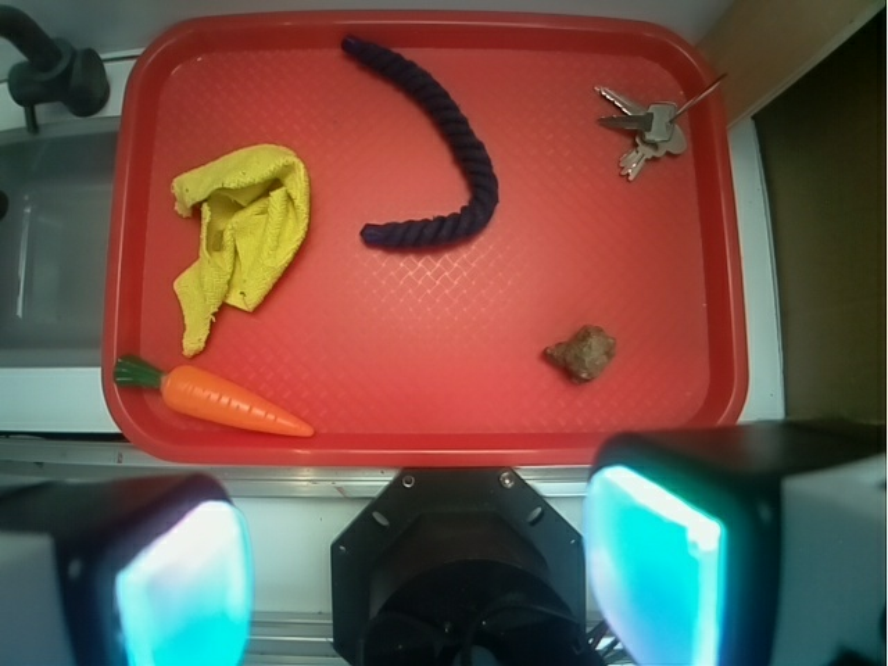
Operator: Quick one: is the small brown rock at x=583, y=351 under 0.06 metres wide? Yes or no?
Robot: yes
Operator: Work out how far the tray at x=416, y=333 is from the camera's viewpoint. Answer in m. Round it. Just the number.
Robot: 0.30
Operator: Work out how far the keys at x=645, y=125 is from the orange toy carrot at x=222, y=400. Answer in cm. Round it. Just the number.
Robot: 33
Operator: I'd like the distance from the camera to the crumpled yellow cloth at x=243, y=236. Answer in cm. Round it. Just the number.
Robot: 30
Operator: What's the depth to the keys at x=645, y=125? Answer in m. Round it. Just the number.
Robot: 0.30
